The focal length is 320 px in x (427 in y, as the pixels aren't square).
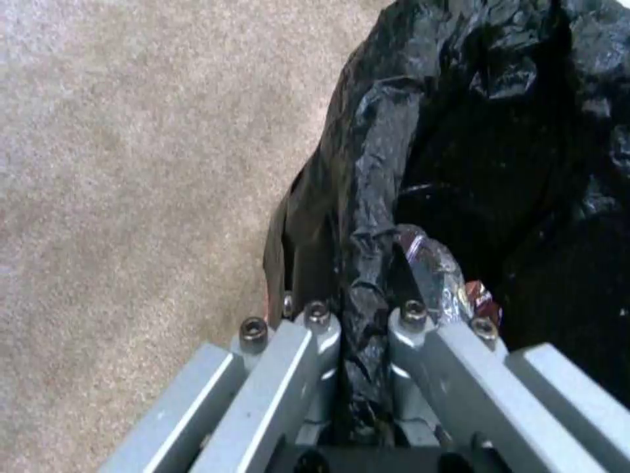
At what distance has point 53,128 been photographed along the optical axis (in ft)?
0.954

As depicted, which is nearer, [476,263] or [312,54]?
[476,263]

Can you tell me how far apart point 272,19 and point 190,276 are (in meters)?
0.267

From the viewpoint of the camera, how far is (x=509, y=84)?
163 mm

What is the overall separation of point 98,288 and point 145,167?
0.094 m

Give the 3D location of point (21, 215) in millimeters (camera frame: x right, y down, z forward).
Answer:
(-248, -13, 268)

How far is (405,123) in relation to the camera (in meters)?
0.119

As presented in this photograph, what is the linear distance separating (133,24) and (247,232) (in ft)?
0.683

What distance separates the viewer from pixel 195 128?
0.340 m

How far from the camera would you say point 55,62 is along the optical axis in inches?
11.93

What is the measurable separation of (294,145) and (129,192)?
178 mm

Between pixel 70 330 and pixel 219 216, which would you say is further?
pixel 219 216

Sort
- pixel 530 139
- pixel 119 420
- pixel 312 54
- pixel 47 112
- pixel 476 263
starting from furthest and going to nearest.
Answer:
pixel 312 54 → pixel 47 112 → pixel 119 420 → pixel 476 263 → pixel 530 139

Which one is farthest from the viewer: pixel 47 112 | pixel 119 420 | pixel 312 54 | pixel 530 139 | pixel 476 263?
pixel 312 54

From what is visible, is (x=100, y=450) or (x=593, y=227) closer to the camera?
(x=593, y=227)

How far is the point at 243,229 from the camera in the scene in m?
0.334

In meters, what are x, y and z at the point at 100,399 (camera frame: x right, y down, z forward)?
(-0.176, 0.101, 0.261)

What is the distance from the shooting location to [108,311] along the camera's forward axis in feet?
0.903

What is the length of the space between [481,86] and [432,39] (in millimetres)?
47

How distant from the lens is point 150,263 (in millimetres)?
296

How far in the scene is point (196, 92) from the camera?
35.0 cm

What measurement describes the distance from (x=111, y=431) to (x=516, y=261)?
33.1 centimetres

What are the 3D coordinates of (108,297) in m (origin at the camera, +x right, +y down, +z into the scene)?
(-0.180, 0.040, 0.278)
